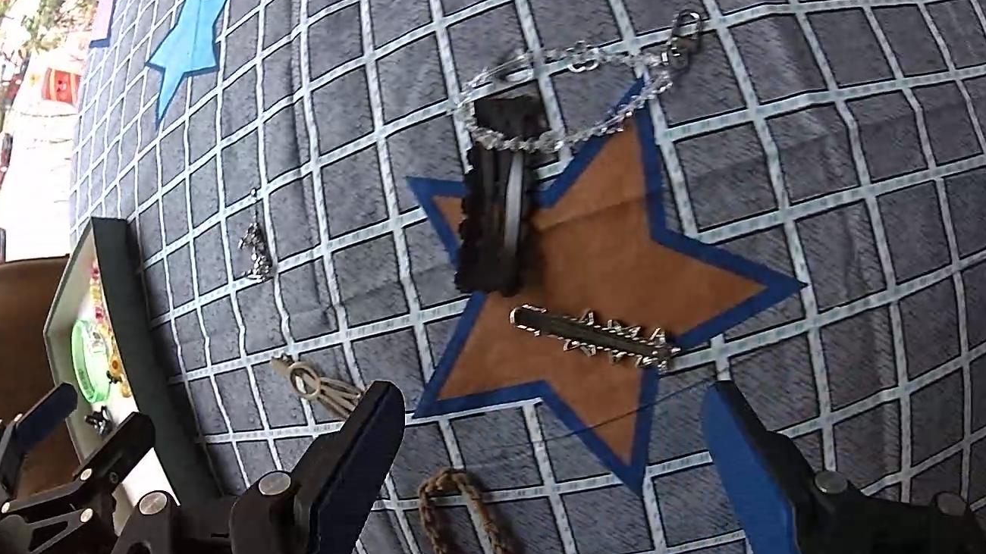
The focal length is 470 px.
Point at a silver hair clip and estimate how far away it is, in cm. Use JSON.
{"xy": [594, 337], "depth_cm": 17.5}
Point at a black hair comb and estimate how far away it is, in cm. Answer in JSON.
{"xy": [500, 204], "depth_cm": 18.4}
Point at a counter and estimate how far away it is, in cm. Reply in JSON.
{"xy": [867, 128], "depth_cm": 15.5}
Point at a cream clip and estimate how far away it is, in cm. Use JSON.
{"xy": [317, 383], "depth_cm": 20.3}
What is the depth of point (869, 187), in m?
0.156
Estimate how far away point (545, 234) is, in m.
0.183
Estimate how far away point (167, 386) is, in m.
0.236
